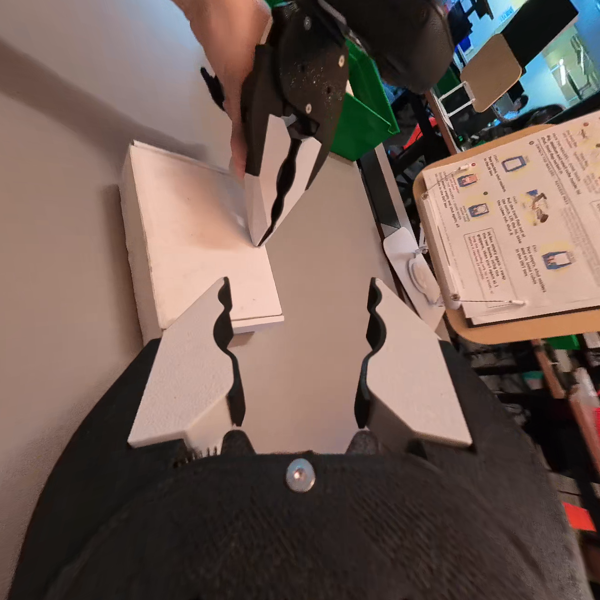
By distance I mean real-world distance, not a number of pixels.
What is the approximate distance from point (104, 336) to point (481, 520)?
233 millimetres

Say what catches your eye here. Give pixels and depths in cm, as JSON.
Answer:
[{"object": "pale bench", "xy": [318, 259], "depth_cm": 38.0}, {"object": "clipboard", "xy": [519, 227], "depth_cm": 38.8}]

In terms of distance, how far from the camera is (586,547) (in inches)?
113.80

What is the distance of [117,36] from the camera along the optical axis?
27.7cm

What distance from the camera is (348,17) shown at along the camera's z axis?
0.451 ft

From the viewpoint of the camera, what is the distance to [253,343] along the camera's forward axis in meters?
0.27

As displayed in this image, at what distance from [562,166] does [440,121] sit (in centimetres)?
153.0

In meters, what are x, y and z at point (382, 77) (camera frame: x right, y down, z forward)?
(0.050, -0.135, 0.153)

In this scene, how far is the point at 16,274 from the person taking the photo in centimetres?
17.1

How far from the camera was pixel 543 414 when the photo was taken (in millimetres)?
1484

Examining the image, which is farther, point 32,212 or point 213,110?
point 213,110

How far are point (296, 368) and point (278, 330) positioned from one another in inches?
1.93

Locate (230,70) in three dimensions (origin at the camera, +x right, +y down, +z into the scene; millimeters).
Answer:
(-49, -160, 176)

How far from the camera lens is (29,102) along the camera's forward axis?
0.21m

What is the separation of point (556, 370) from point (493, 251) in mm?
1392

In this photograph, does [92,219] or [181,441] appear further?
[92,219]

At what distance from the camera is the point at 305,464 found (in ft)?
0.17

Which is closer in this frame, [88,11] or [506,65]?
[88,11]
